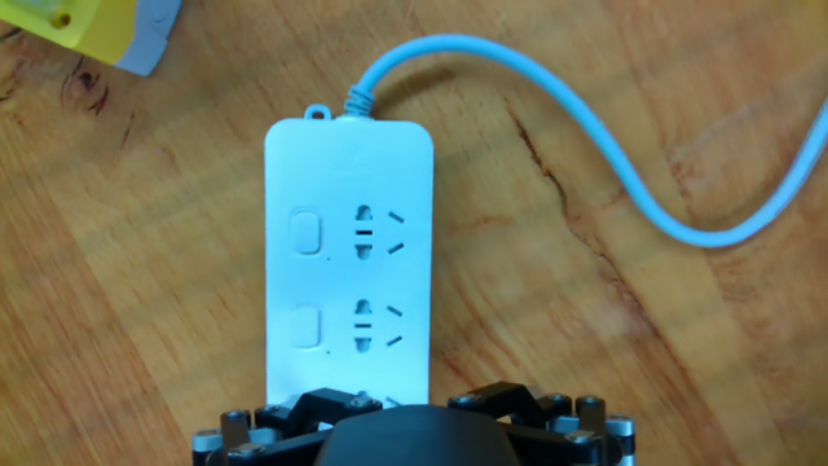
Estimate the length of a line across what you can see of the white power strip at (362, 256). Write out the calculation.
Actual size ~ 7.2 cm
Opposite edges: (267, 256), (430, 256)
Size in the image = 430 - 267 = 163 px
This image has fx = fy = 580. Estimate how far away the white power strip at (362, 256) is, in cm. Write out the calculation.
Distance = focal length * actual size / size in the image = 580 * 7.2 / 163 = 25.6 cm
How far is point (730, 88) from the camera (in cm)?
28.6
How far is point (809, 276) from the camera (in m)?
0.300
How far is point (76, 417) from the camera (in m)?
0.293
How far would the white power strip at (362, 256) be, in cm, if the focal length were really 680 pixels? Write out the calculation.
Distance = focal length * actual size / size in the image = 680 * 7.2 / 163 = 30.0 cm
